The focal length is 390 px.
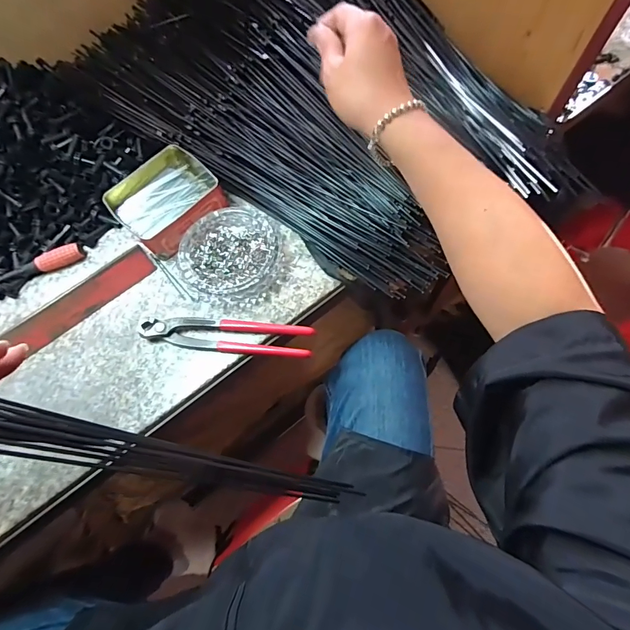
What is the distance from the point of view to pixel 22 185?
51.8 cm

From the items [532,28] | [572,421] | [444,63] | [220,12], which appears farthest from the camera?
[220,12]

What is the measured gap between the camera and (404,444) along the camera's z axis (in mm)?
482

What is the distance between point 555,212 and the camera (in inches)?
45.30

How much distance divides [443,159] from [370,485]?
37.6 cm

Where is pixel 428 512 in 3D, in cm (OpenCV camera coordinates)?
(14.5, 25.1, 49.2)

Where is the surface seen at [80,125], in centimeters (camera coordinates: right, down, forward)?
(-34.6, -28.0, 57.0)

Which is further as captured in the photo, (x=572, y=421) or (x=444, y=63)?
(x=444, y=63)

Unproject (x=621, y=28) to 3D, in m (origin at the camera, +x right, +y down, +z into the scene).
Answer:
(0.493, -0.460, 0.622)

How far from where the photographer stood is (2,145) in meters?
0.51

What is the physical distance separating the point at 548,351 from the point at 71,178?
59.8 centimetres

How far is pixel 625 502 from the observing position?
0.19m

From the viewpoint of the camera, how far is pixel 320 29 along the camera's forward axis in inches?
13.00

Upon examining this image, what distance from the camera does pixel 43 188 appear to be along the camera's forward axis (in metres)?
0.53

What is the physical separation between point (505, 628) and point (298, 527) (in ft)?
0.92

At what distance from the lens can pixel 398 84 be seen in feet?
0.96

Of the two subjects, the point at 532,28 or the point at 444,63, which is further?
the point at 444,63

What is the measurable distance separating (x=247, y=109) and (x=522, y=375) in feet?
1.58

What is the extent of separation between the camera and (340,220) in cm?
47.1

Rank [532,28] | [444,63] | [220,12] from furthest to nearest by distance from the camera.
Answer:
[220,12]
[444,63]
[532,28]

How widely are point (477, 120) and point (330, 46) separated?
0.24m

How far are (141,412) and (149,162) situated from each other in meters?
0.32

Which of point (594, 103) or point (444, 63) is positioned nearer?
point (444, 63)
